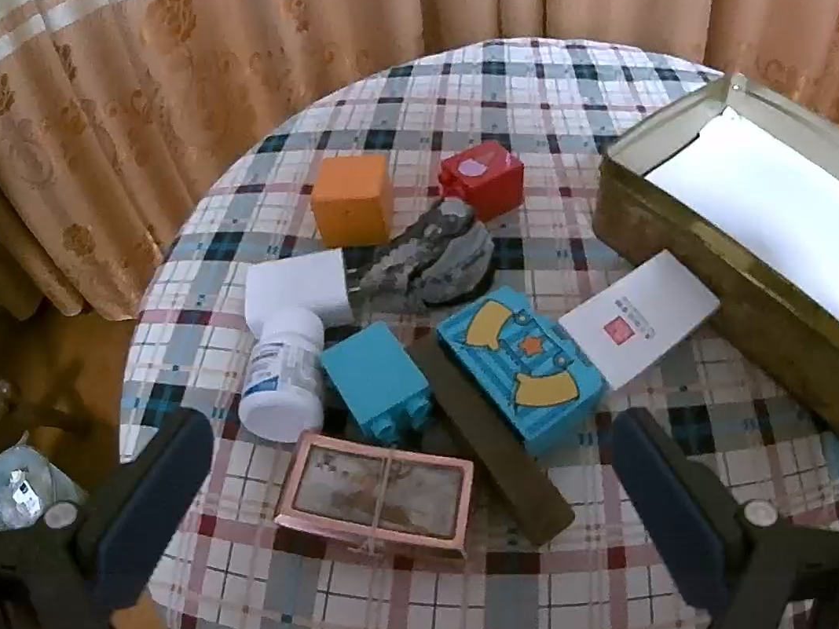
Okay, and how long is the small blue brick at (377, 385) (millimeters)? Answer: about 51 millimeters
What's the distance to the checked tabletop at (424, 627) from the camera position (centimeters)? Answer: about 14.1 centimeters
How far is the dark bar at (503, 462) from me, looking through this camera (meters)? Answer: about 0.165 meters
